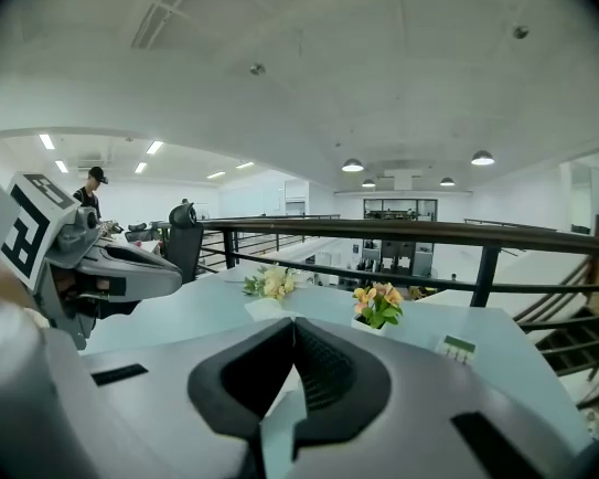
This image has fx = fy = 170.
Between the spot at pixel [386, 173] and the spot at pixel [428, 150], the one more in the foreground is the spot at pixel [428, 150].
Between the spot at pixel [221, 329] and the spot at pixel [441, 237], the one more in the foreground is the spot at pixel [221, 329].
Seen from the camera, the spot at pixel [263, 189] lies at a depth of five hundred fifty-six centimetres.
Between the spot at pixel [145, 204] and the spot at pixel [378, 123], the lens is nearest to the spot at pixel [378, 123].
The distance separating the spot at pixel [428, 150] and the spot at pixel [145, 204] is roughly eight hundred fifty-seven centimetres.
